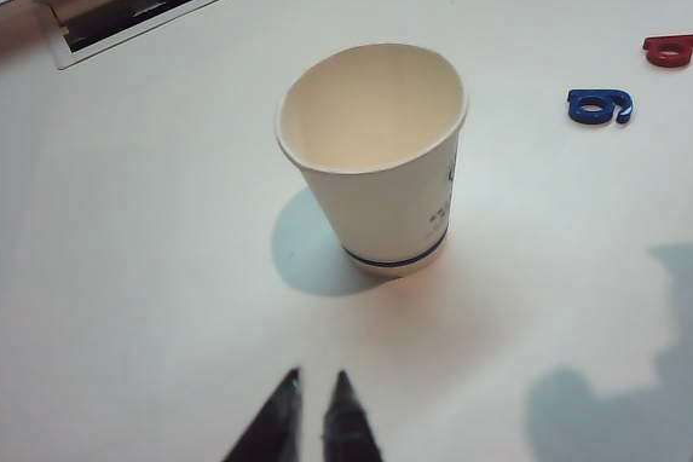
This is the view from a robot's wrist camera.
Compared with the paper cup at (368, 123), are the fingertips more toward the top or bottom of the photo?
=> bottom
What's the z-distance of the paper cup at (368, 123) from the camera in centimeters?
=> approx. 24.6 cm
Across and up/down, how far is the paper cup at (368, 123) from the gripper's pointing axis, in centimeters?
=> 0.7 cm to the right, 2.1 cm down
